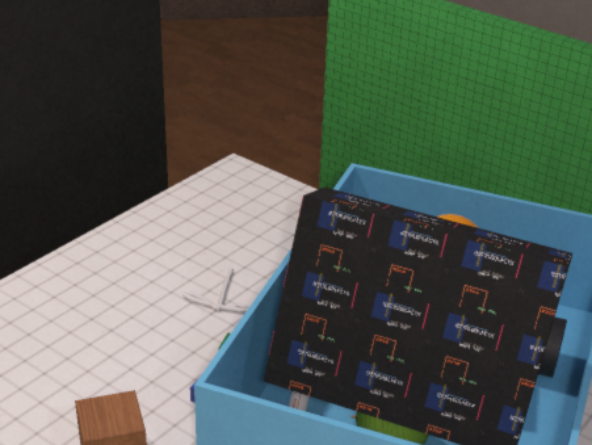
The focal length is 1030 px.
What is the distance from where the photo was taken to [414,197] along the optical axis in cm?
112.9

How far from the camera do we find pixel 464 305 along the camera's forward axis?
80.3 cm

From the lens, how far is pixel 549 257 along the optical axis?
2.597 ft

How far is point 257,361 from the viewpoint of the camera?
95.7cm

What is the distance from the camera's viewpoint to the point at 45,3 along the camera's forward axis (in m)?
1.236

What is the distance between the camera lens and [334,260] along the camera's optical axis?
32.74 inches

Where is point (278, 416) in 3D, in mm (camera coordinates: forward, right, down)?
(810, -14, 154)

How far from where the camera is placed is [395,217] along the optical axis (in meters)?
0.822

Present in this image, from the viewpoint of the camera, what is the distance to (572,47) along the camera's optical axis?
126.4 centimetres

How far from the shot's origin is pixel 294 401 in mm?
959

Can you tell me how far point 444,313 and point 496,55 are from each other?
0.617 metres

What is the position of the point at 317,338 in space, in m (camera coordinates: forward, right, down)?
(0.846, 0.017, 0.095)

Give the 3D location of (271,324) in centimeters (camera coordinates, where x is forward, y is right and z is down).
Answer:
(97.0, -2.4, 9.7)

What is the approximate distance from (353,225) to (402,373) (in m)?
0.127
